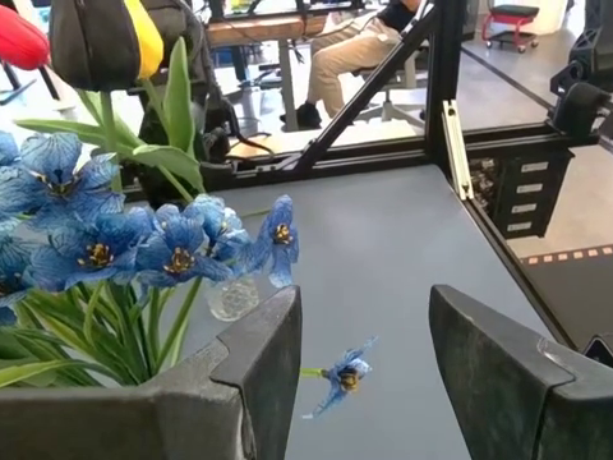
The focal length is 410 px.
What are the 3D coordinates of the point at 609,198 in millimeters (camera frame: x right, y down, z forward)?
(1429, -147, 1861)

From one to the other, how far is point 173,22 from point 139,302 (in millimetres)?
328

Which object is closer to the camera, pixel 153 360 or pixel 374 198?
pixel 153 360

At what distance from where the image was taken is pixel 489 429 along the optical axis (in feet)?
0.238

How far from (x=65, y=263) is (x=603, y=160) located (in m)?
2.662

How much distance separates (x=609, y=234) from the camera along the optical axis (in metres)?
1.663

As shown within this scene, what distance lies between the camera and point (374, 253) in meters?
0.510

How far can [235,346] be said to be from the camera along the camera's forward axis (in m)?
0.072

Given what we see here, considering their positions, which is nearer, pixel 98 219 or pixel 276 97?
pixel 98 219

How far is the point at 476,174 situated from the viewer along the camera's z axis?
68.4cm

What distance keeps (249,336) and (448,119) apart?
599mm

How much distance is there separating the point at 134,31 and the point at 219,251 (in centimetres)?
9.6

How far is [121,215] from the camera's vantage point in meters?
0.142

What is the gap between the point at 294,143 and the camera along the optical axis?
72.5 centimetres

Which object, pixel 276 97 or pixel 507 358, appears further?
pixel 276 97

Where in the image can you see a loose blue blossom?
[349, 377]

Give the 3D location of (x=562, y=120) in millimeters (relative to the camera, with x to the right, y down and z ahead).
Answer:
(426, -181, 663)

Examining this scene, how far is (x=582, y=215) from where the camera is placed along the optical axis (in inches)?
70.24
